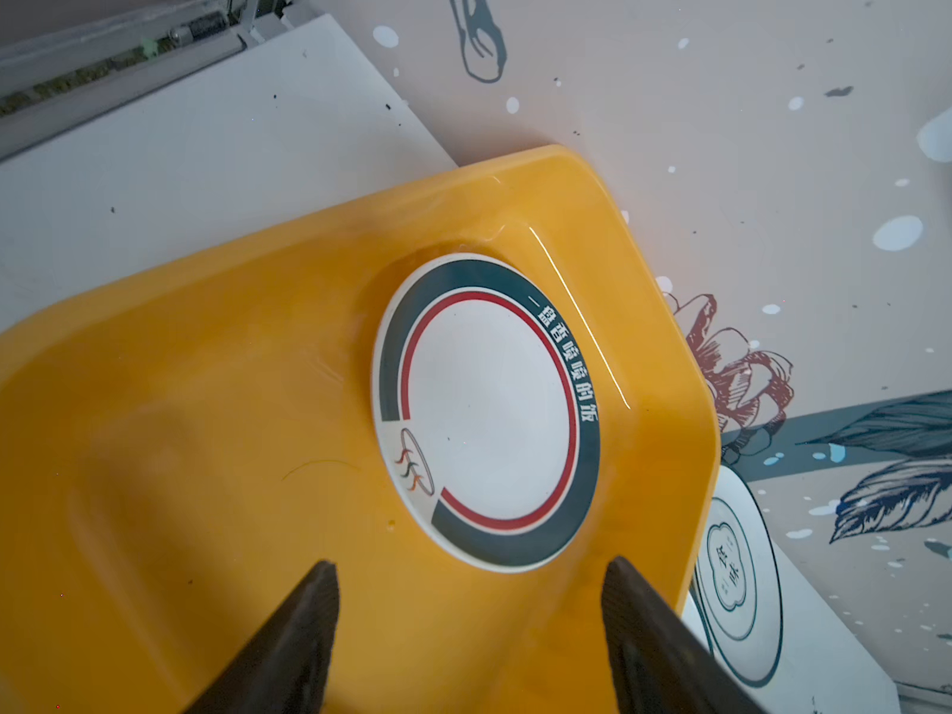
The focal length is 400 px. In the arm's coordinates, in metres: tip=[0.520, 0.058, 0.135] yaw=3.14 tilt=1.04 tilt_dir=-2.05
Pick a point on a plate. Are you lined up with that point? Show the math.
Plate: pixel (485, 405)
Spot straight below the gripper: (303, 559)
Offset right in the image ~ 0.092 m
Offset up in the image ~ 0.076 m
Image right, in the arm's axes = (cos(yaw), sin(yaw)) = (cos(3.14), sin(3.14)) = (-1.000, 0.002)
Image up, in the arm's axes = (-sin(yaw), cos(yaw)) = (-0.002, -1.000)
Move = offset right * image right + offset up * image up = 0.092 * (-1.000, 0.002) + 0.076 * (-0.002, -1.000) = (-0.092, -0.076) m
New position = tip + move = (0.520, 0.058) + (-0.092, -0.076) = (0.428, -0.018) m
Length of the move = sqrt((-0.092)**2 + (-0.076)**2) = 0.119 m
Lined up (within 0.02 m)? 0.119 >= 0.02, so no
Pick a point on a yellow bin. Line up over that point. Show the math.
Yellow bin: pixel (140, 462)
Spot straight below the gripper: (303, 559)
Offset right in the image ~ -0.066 m
Offset up in the image ~ 0.033 m
Image right, in the arm's axes = (cos(yaw), sin(yaw)) = (cos(3.14), sin(3.14)) = (-1.000, 0.002)
Image up, in the arm's axes = (-sin(yaw), cos(yaw)) = (-0.002, -1.000)
Move = offset right * image right + offset up * image up = -0.066 * (-1.000, 0.002) + 0.033 * (-0.002, -1.000) = (0.066, -0.033) m
New position = tip + move = (0.520, 0.058) + (0.066, -0.033) = (0.586, 0.025) m
Length of the move = sqrt(0.066**2 + (-0.033)**2) = 0.074 m
Already lined up (within 0.02 m)? 0.074 >= 0.02, so no
